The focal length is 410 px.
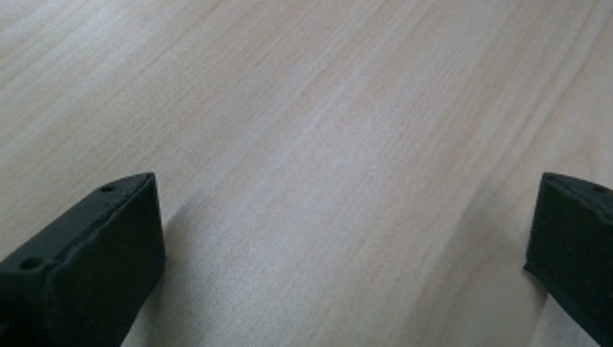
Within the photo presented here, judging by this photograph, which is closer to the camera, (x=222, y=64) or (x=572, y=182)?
(x=572, y=182)

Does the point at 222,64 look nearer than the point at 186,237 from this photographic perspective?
No

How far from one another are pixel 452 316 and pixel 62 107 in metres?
0.124

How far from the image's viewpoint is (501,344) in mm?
93

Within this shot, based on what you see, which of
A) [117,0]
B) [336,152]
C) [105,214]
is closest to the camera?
[105,214]

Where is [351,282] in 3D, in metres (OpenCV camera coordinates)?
(0.011, 0.027, 0.100)

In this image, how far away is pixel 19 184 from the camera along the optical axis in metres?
0.111

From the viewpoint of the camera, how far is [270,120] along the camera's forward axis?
12.0cm

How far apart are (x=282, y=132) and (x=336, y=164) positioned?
1.9cm

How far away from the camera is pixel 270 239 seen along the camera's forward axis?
105mm

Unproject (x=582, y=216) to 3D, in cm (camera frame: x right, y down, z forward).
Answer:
(4.6, 0.7, 6.8)

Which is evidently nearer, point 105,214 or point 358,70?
point 105,214

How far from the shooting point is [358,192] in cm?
11.0

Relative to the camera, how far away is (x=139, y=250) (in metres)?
0.081

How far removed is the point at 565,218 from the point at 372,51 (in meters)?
0.081

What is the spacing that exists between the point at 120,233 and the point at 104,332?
1.7cm

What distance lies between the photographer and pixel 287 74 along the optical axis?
128 millimetres

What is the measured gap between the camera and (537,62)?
130 mm

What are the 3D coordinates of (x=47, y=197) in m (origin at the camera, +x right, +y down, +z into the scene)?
(-0.070, 0.007, 0.110)

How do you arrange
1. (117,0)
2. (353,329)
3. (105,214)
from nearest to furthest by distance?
(105,214) < (353,329) < (117,0)

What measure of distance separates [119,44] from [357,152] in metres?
0.087

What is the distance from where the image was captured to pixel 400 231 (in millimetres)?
106
